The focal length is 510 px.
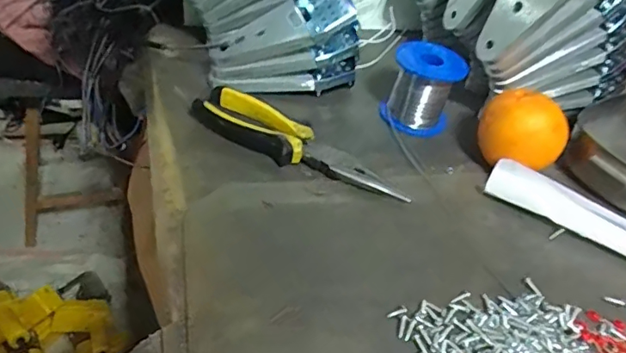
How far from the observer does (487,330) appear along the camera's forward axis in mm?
323

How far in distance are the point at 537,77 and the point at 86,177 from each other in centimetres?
120.1

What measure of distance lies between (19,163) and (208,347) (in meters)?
1.248

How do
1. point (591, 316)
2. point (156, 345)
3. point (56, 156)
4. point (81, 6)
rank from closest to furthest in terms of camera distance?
point (156, 345) → point (591, 316) → point (81, 6) → point (56, 156)

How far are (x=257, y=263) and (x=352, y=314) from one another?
0.070 m

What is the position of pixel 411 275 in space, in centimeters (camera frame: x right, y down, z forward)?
(6.8, 6.8, 34.9)

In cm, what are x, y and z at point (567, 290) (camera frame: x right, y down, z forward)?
(18.0, 8.1, 36.0)

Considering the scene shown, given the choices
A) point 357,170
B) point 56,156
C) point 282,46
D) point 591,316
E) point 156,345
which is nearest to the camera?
point 156,345

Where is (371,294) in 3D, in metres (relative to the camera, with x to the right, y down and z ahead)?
(0.039, 0.077, 0.333)

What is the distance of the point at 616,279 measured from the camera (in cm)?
37.9

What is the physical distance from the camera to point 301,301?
31.9cm

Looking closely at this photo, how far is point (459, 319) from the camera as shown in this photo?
32.8cm

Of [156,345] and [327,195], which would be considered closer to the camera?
[156,345]

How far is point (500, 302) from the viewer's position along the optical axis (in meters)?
0.343

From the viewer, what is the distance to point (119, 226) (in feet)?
4.078

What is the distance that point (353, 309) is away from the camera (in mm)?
321

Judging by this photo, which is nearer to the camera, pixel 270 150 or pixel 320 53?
pixel 270 150

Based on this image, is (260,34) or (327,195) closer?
(327,195)

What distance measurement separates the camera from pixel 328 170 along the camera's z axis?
16.06 inches

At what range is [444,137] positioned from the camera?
489 mm

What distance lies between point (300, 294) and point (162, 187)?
13.7cm

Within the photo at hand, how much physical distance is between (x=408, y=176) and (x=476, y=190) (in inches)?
2.34

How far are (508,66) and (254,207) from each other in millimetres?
263
